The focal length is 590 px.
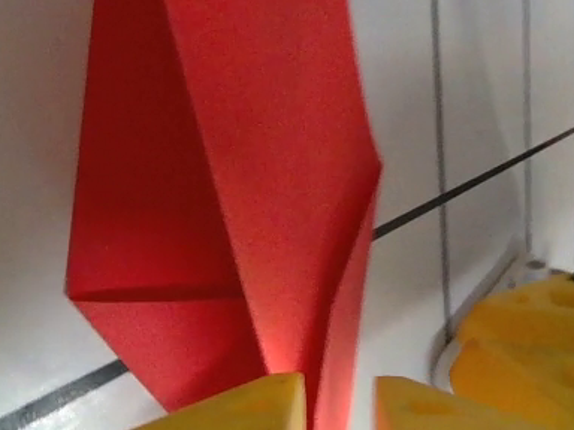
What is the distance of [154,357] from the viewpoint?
0.416 feet

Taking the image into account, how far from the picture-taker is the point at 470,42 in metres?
0.239

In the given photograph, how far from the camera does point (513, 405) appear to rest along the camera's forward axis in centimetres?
13.7

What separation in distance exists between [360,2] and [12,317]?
5.10 inches

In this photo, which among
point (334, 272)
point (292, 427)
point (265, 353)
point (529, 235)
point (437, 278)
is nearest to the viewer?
point (292, 427)

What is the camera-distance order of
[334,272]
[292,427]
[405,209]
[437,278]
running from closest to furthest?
[292,427], [334,272], [405,209], [437,278]

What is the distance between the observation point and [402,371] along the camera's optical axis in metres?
0.220

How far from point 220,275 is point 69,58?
5.1cm

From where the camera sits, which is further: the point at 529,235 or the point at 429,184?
the point at 529,235

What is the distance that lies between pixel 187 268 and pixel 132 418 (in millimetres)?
35

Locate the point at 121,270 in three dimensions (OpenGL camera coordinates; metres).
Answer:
(-0.033, -0.011, -0.120)

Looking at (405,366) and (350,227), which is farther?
(405,366)

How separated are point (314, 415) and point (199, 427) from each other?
68 mm

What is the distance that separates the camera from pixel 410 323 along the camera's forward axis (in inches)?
8.67

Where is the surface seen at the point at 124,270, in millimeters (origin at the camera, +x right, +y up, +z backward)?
(-32, -11, -121)

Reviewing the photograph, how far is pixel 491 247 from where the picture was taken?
0.903 ft

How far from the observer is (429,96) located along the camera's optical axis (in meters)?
0.216

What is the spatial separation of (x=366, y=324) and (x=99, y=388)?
0.098 m

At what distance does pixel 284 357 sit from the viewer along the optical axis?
0.130 metres

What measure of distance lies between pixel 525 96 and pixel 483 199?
71 mm

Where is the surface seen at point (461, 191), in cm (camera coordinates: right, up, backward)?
(7.3, 1.0, -24.4)

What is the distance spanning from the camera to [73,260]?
0.116 metres

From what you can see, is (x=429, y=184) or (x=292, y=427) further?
(x=429, y=184)
